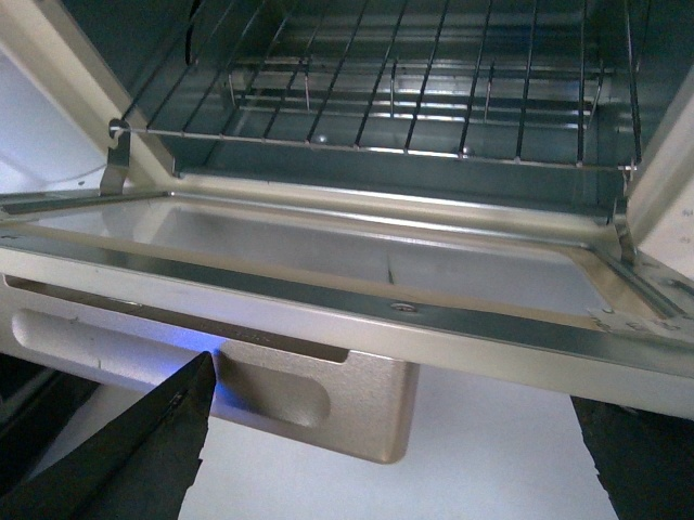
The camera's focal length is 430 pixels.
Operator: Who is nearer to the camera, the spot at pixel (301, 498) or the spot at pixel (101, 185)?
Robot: spot at pixel (301, 498)
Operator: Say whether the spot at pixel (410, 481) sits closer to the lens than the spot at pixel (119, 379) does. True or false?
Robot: false
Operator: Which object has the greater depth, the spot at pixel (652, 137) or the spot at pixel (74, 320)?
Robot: spot at pixel (652, 137)
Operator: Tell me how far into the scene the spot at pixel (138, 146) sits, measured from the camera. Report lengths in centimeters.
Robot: 26
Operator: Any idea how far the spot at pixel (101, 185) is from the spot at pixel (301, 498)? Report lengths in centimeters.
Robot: 21
